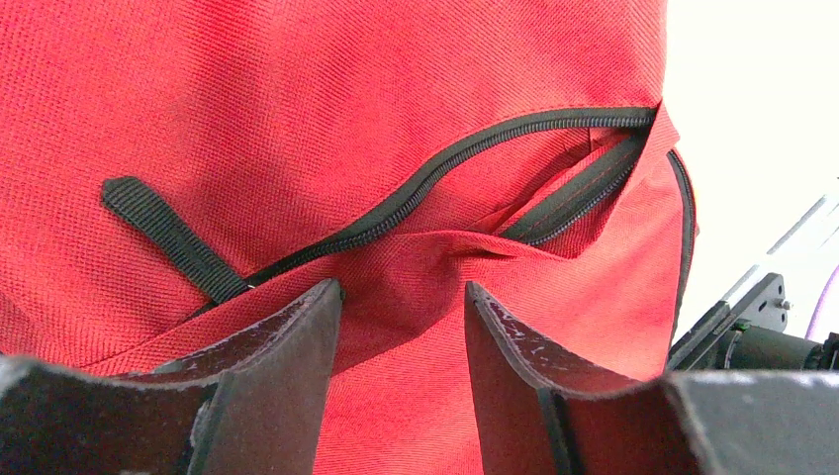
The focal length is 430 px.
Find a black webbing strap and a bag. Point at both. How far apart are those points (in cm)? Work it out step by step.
Black webbing strap: pixel (132, 200), depth ≈ 11.7 cm
Bag: pixel (260, 147), depth ≈ 12.7 cm
Gap across the image ≈ 3.6 cm
Depth gap = 12.7 - 11.7 = 1.0 cm
Distance = √(gap across the image² + depth gap²) = √(3.6² + 1.0²) = 3.7 cm
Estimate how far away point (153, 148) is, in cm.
11.8
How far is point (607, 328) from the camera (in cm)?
23.0
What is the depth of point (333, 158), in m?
0.14
